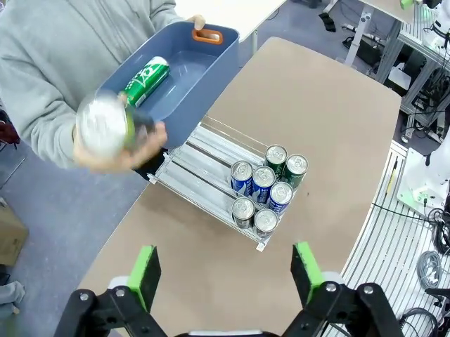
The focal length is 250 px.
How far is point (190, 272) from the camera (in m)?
0.621
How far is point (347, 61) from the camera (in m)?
1.704
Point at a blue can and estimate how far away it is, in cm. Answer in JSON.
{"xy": [241, 168], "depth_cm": 57.6}
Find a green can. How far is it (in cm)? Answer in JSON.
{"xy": [145, 81], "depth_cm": 48.5}
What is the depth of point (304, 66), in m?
0.874
